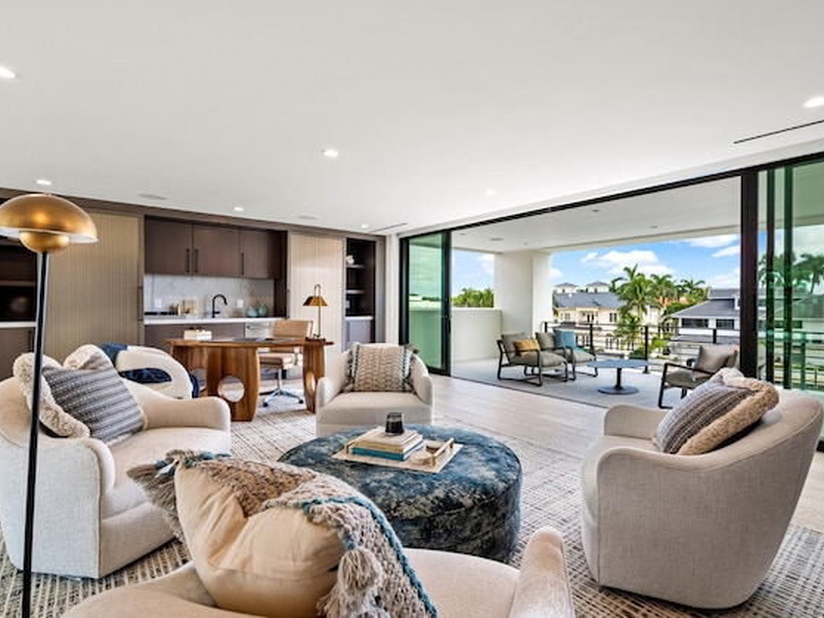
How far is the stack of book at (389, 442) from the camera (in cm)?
209.8
